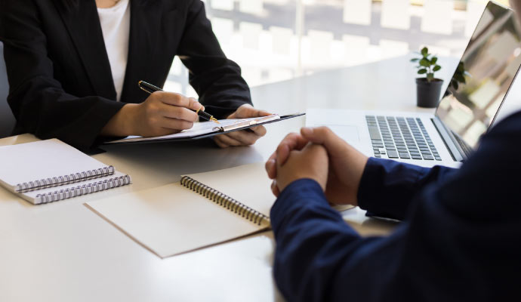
the open notebook near <193, 210> compared to the laptop keyboard near <401, 138>, nearer ... the open notebook
measured depth of the spot at <379, 202> ... 1.1 meters
the spot at <39, 119> or the spot at <176, 5> in front ... the spot at <39, 119>
greater camera distance (the pen near <156, 88>, the spot at <183, 44>) ... the spot at <183, 44>
the clipboard near <206, 130> z distance from camera ... 1.3 meters
